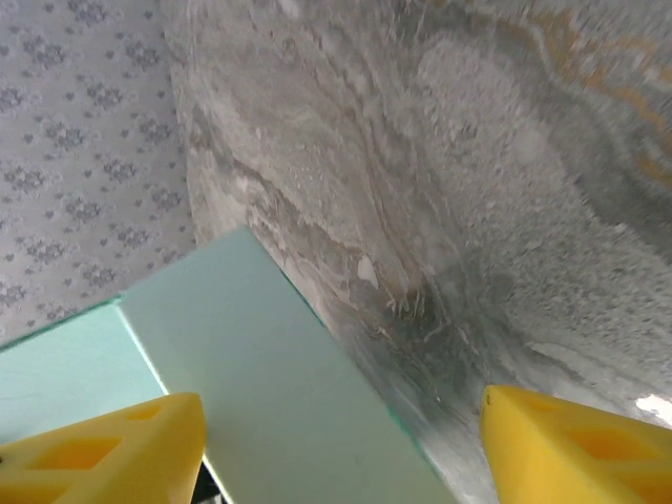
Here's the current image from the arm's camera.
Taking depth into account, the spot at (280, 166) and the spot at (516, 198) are 218 mm apart.
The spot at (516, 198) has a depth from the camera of 149 mm.
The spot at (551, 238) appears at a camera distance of 140 mm.
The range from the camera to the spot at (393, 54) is 189 mm.
